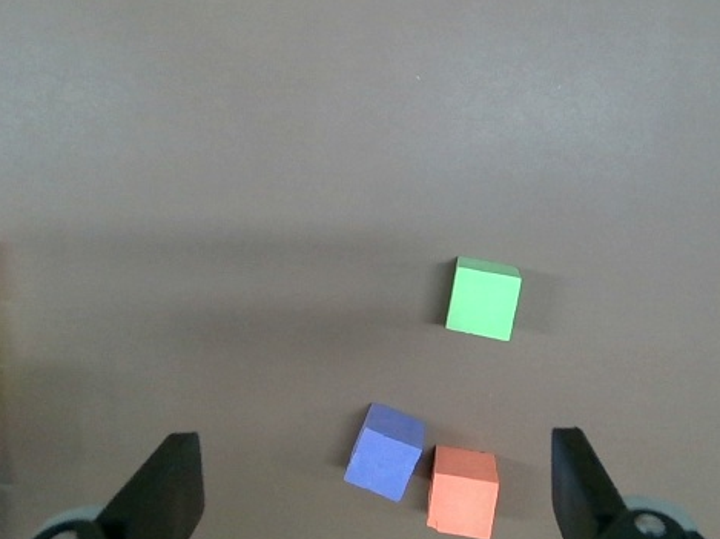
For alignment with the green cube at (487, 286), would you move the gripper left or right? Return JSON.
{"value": "right"}
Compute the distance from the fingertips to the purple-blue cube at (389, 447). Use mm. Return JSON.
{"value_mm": 425}
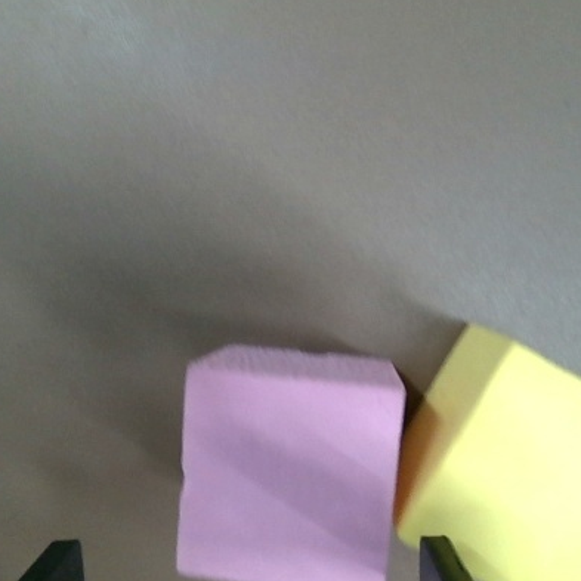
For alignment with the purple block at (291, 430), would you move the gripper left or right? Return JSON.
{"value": "right"}
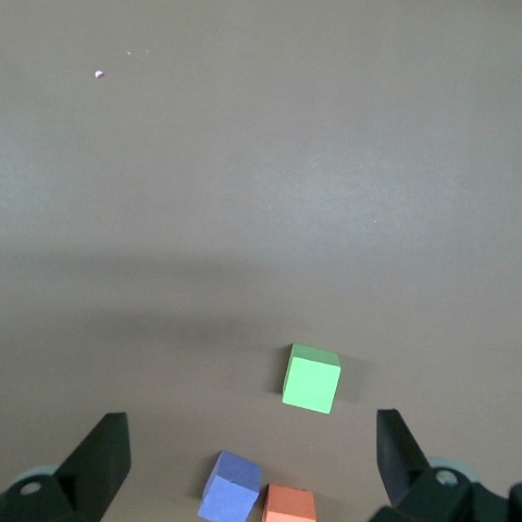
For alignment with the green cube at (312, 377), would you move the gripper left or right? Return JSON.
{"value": "right"}
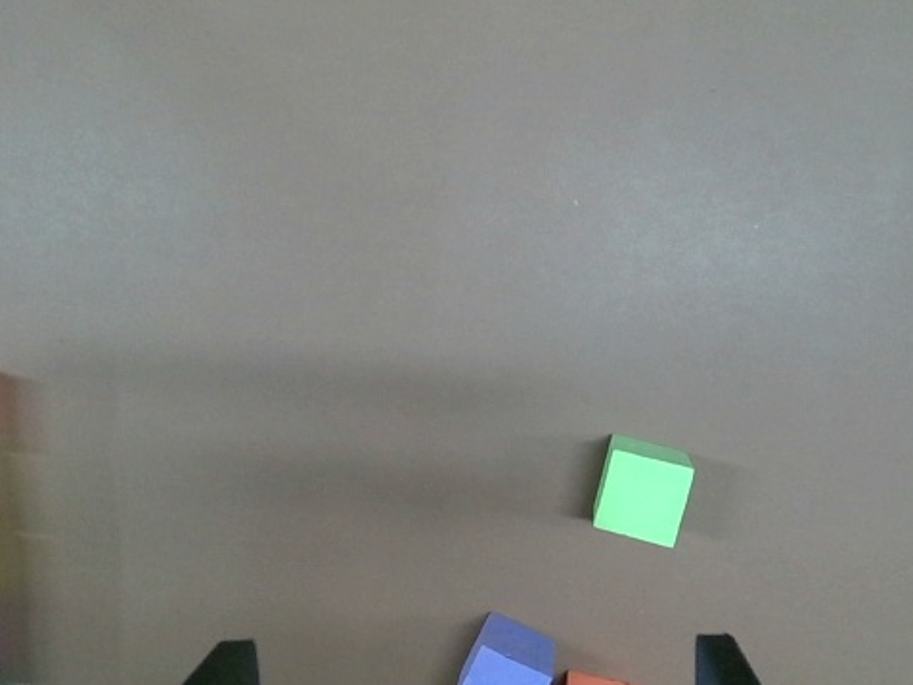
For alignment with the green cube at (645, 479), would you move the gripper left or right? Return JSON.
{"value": "right"}
